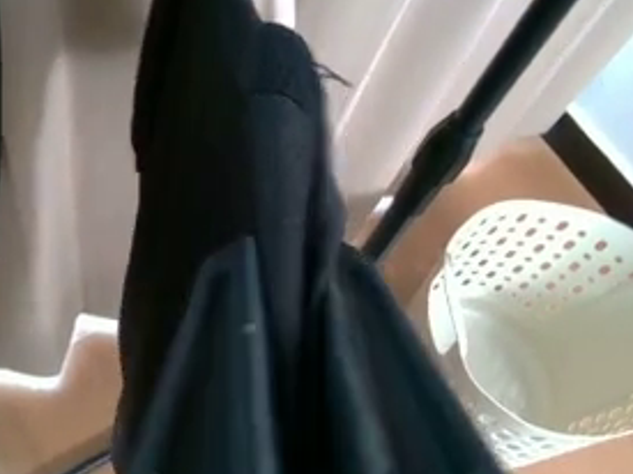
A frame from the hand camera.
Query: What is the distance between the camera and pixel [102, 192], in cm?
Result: Approx. 86.4 cm
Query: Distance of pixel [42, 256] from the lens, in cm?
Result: Approx. 84.9 cm
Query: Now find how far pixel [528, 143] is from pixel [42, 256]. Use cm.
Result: Approx. 116.6 cm
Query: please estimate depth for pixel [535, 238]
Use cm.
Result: Approx. 125.6 cm
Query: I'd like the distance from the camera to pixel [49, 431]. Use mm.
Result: Approx. 1123 mm
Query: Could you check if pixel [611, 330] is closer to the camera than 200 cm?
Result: Yes
